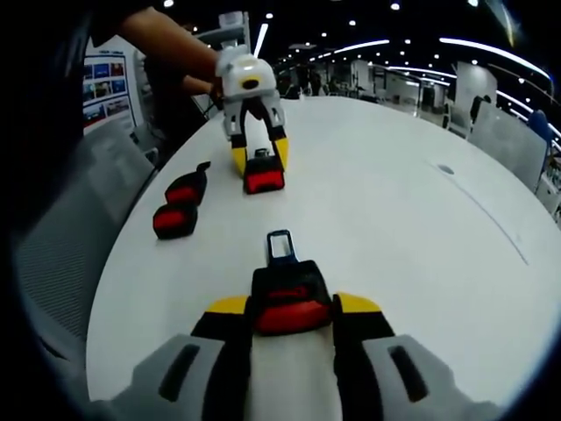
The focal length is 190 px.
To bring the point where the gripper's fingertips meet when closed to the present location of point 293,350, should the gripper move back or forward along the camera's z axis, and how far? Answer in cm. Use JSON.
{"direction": "back", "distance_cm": 2.8}

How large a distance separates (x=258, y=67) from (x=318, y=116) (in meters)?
0.504

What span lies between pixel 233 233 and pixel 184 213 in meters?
0.059

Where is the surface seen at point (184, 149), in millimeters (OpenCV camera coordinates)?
(-306, -194, 466)

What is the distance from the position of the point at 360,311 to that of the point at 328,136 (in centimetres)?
41.3

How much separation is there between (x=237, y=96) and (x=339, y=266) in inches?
9.75

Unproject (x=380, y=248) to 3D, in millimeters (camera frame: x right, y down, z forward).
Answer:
(87, 32, 154)

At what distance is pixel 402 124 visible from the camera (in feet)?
1.826

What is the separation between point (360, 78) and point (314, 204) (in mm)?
6133

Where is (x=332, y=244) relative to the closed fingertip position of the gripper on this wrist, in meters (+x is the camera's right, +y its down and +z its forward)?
(0.038, -0.035, 0.040)

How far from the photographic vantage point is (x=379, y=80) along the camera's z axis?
4.027m

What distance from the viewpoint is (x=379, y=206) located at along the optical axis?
0.200 m

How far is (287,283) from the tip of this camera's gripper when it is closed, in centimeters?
2.4

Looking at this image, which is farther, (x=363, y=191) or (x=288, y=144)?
(x=288, y=144)

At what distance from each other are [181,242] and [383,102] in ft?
19.831

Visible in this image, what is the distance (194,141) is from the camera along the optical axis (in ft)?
1.713

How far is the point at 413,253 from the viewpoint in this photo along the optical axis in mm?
144

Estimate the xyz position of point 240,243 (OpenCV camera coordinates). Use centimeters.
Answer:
(-4.5, 2.8, 17.5)

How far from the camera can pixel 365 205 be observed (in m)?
0.204

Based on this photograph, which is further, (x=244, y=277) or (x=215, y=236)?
(x=215, y=236)

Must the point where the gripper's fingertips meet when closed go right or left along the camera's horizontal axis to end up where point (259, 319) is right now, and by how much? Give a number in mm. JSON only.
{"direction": "left", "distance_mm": 21}

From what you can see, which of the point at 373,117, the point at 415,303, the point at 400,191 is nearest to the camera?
the point at 415,303

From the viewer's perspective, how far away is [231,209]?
0.715 feet

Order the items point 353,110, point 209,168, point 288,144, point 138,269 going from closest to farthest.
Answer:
point 138,269, point 209,168, point 288,144, point 353,110

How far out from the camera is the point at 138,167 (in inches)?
11.98

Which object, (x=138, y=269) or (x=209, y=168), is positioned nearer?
(x=138, y=269)
